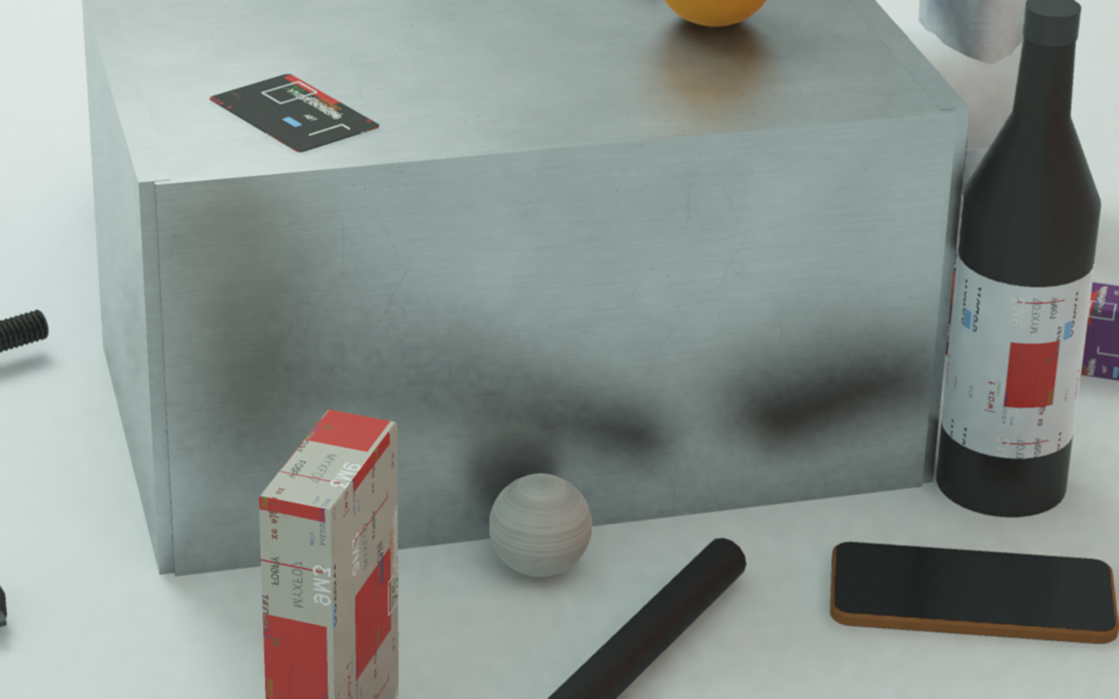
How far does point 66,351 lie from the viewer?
1868mm

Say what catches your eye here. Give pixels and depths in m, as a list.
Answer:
- box (332, 564): 1.424 m
- phone (973, 592): 1.640 m

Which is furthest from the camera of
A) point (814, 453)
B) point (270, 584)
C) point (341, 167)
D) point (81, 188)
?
point (81, 188)

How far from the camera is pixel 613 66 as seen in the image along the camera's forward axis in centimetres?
167.5

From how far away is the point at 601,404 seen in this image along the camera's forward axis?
1.667 m

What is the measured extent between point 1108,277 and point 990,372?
1.086ft

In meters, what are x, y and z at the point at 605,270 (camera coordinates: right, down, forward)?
(0.025, -0.043, 1.626)

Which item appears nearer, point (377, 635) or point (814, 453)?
point (377, 635)

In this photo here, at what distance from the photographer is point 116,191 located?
1.664 meters

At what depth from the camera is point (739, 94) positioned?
1.646 meters

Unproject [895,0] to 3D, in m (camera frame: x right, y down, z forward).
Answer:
(0.267, -0.278, 2.388)

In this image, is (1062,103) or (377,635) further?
(1062,103)

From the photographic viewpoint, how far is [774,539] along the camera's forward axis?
169.8cm

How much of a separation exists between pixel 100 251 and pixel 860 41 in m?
0.477

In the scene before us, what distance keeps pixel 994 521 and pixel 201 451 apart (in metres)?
0.456

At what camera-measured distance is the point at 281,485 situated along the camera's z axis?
1426 mm

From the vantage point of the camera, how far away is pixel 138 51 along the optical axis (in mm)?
1679

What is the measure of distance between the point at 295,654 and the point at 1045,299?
0.476m
